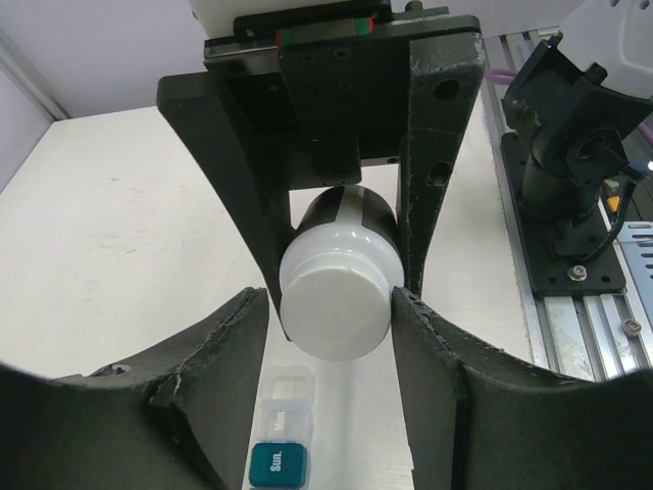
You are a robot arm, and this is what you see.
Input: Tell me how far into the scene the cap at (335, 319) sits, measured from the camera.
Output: About 14.3 centimetres.
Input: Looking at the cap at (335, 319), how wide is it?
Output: It measures about 3.9 centimetres.
